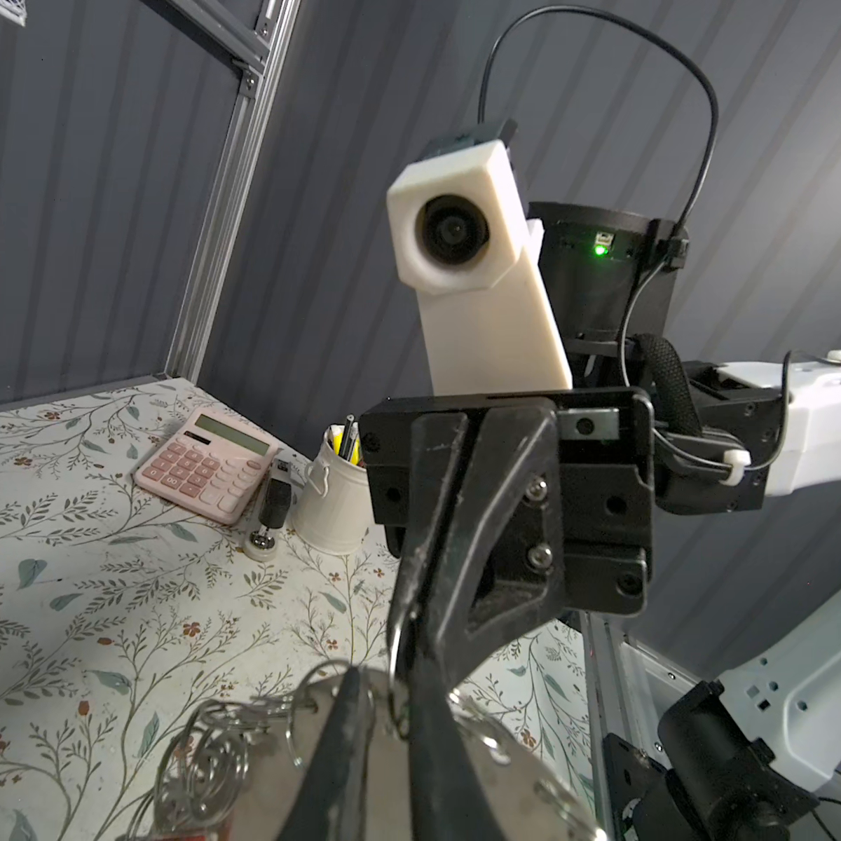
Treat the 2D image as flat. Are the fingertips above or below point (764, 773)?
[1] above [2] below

1

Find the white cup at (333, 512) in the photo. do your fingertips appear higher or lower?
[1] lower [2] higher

1

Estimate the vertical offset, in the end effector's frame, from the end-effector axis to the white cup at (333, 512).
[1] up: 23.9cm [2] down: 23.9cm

2

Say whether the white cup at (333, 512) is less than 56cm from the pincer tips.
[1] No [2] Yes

2

